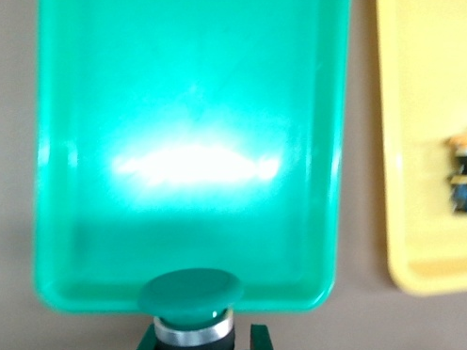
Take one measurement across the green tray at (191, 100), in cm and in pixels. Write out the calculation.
True size ≈ 25.0 cm
Edges: (38, 146), (340, 151)
Size in the image = sqrt((340 - 38)^2 + (151 - 146)^2) = 302 px
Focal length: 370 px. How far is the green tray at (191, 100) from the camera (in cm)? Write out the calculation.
Distance from the camera = focal length * true size / size in the image = 370 * 25.0 / 302 = 30.6 cm
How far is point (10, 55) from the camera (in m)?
0.297
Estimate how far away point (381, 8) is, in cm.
31.3
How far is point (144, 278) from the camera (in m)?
0.323
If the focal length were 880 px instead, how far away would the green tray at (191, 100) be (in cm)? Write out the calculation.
Distance from the camera = focal length * true size / size in the image = 880 * 25.0 / 302 = 72.8 cm
